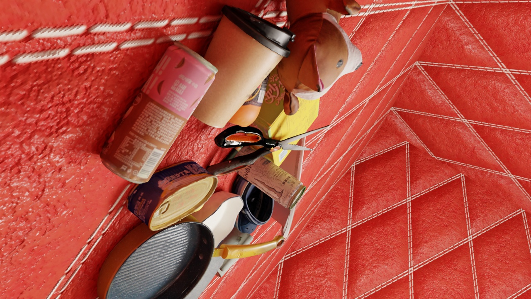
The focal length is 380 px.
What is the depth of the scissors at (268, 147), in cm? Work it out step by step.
Edge pixels: (207, 170), (328, 125)
Actual span across the view ≈ 21.8 cm
Span in the image = sqrt((328 - 207)^2 + (170 - 125)^2) = 129 px
Distance from the camera = focal length * actual span / span in the image = 380 * 21.8 / 129 = 64.2 cm
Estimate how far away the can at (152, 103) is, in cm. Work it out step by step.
Edge pixels: (197, 54), (118, 176)
Actual span across the view ≈ 15.4 cm
Span in the image = sqrt((197 - 118)^2 + (176 - 54)^2) = 145 px
Distance from the camera = focal length * actual span / span in the image = 380 * 15.4 / 145 = 40.4 cm
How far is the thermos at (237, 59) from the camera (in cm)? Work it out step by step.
Edge pixels: (259, 16), (216, 128)
Actual span across the view ≈ 14.3 cm
Span in the image = sqrt((259 - 216)^2 + (128 - 16)^2) = 120 px
Distance from the camera = focal length * actual span / span in the image = 380 * 14.3 / 120 = 45.3 cm
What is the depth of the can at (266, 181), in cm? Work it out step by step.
Edge pixels: (236, 154), (299, 199)
Actual span across the view ≈ 15.1 cm
Span in the image = sqrt((299 - 236)^2 + (199 - 154)^2) = 77 px
Distance from the camera = focal length * actual span / span in the image = 380 * 15.1 / 77 = 74.5 cm
